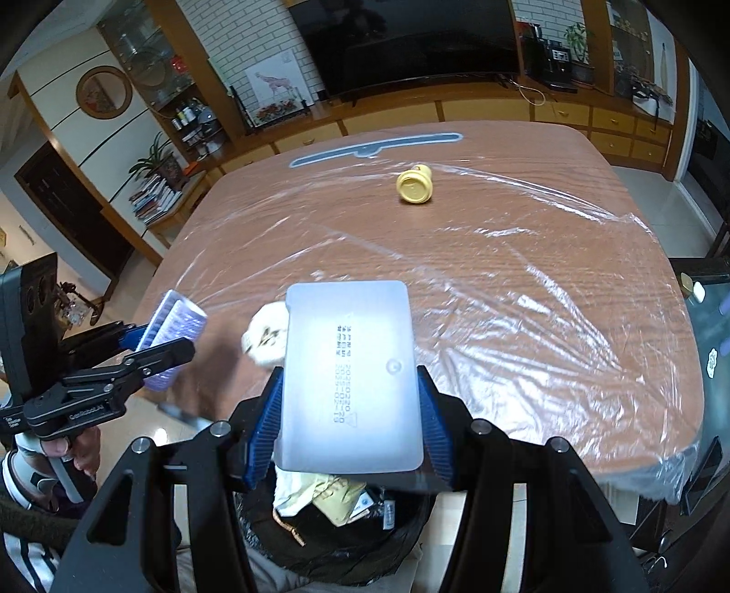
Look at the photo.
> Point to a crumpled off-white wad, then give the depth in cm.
(265, 335), 21.1 cm
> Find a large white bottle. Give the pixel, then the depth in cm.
This photo doesn't show any large white bottle.
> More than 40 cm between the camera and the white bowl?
I don't see the white bowl anywhere in the frame.
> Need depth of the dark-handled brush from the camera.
This photo doesn't show any dark-handled brush.
